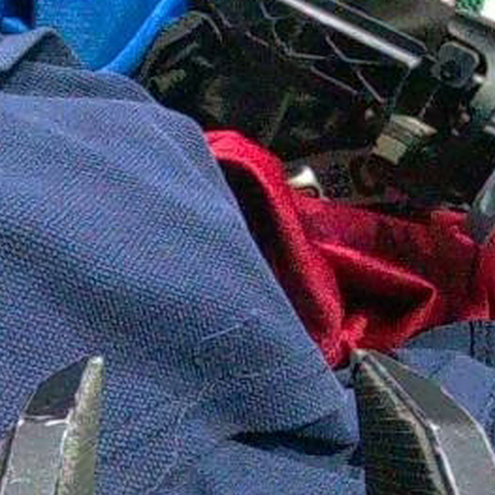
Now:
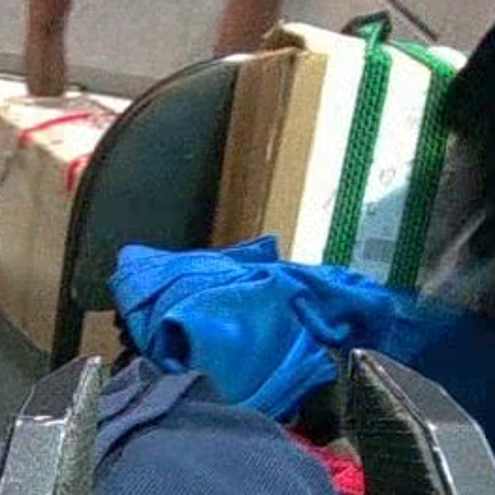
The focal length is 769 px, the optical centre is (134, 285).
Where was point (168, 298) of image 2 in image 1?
out of view
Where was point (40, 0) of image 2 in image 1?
out of view
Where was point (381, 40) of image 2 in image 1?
out of view
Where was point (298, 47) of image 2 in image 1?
out of view
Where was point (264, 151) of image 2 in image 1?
out of view
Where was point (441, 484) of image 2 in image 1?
on the gripper
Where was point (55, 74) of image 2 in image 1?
out of view
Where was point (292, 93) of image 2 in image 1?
out of view
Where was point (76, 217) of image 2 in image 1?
out of view
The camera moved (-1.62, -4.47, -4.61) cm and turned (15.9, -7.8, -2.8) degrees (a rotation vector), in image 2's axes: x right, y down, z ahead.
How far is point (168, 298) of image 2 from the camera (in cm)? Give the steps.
Match in image 1: out of view, so can't triangulate
Depth: about 31.4 cm
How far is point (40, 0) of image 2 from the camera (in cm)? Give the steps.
Match in image 1: out of view, so can't triangulate
Depth: about 130.8 cm
